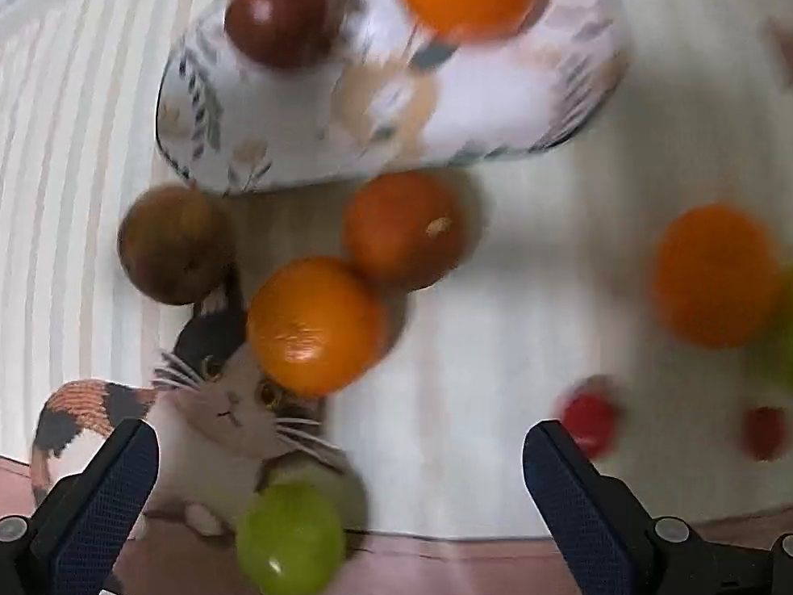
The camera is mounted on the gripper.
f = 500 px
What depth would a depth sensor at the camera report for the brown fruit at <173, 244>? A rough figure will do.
About 240 millimeters.
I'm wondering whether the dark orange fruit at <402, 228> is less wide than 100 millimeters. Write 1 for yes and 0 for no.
1
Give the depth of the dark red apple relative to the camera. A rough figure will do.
About 233 millimeters.
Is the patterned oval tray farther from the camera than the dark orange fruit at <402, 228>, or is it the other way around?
The patterned oval tray.
